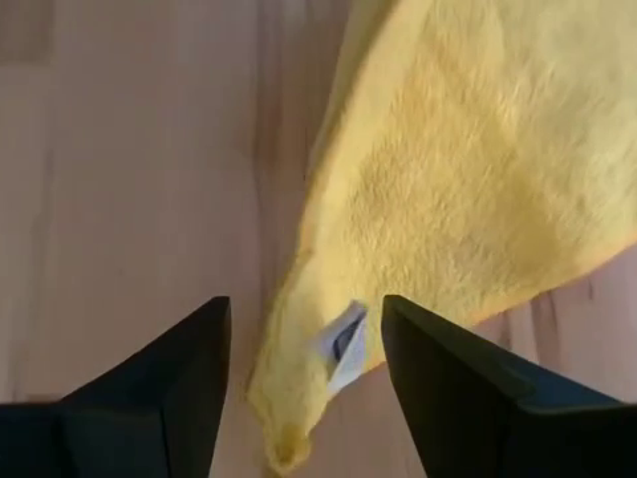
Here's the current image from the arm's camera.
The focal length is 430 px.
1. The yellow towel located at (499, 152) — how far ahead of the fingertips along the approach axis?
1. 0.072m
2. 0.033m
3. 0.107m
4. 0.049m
4
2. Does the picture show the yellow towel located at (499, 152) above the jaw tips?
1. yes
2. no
1
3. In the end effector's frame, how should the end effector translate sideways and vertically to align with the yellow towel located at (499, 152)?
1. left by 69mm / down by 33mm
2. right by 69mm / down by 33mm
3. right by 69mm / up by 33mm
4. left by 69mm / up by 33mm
3
